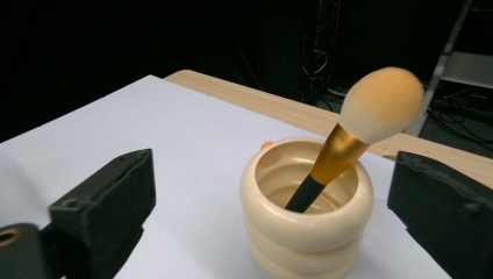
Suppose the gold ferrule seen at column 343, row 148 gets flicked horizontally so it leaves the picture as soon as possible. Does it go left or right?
Right.

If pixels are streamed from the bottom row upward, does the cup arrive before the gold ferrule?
Yes.

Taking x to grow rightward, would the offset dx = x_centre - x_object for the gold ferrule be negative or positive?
Negative.

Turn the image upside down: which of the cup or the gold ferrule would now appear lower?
The gold ferrule.

